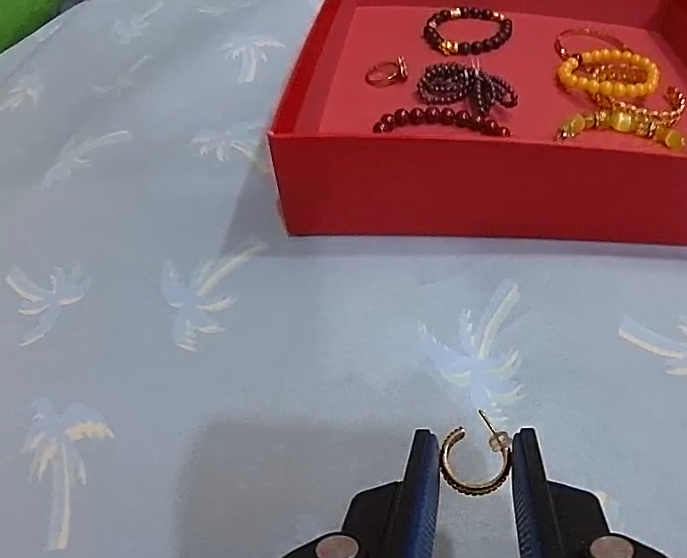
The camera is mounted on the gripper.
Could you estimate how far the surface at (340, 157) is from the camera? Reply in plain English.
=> 0.186 metres, roughly.
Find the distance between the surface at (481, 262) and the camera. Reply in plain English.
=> 0.205 metres, roughly.
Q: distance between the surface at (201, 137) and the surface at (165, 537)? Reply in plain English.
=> It's about 0.191 metres.
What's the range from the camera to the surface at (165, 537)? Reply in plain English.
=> Depth: 0.152 metres.
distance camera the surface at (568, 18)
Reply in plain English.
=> Around 0.346 metres.
